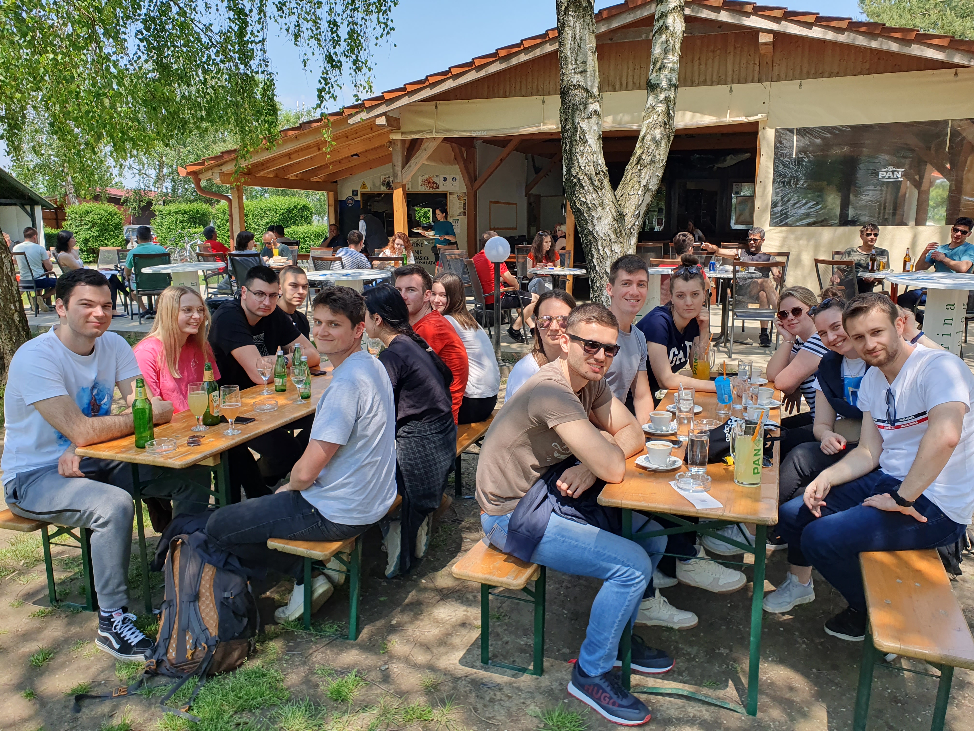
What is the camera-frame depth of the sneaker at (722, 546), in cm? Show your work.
Opposite edges: (702, 544), (754, 535)
True span across the line of sight: about 22.1 cm
Span in the image = sqrt((754 - 702)^2 + (544 - 535)^2) = 53 px
Focal length: about 730 px
Distance = focal length * true span / span in the image = 730 * 22.1 / 53 = 304.4 cm
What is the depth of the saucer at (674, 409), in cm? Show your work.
Opposite edges: (666, 407), (702, 411)
True span across the line of sight: about 16.1 cm
Span in the image = sqrt((702 - 666)^2 + (411 - 407)^2) = 36 px
Distance = focal length * true span / span in the image = 730 * 16.1 / 36 = 326.5 cm
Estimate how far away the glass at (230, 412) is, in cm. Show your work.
Opposite edges: (230, 384), (230, 435)
True span across the line of sight: about 21.0 cm
Span in the image = 435 - 384 = 51 px
Distance = focal length * true span / span in the image = 730 * 21.0 / 51 = 300.6 cm
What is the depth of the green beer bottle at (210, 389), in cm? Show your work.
Opposite edges: (210, 362), (211, 426)
True span across the line of sight: about 26.4 cm
Span in the image = sqrt((211 - 210)^2 + (426 - 362)^2) = 64 px
Distance = focal length * true span / span in the image = 730 * 26.4 / 64 = 301.1 cm
